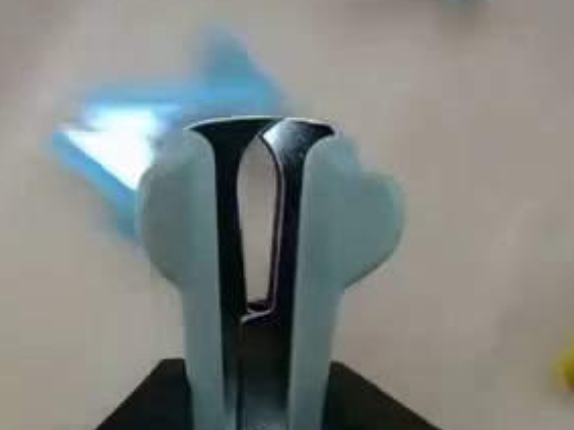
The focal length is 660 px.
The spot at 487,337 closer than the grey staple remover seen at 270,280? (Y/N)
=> N
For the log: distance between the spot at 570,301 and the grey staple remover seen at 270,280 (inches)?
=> I get 4 in.
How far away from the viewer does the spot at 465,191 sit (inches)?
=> It's about 7 in away.
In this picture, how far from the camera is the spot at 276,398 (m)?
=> The depth is 0.09 m.
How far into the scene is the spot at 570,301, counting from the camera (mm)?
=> I'd say 167 mm.
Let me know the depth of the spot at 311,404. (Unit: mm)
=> 90 mm, roughly.
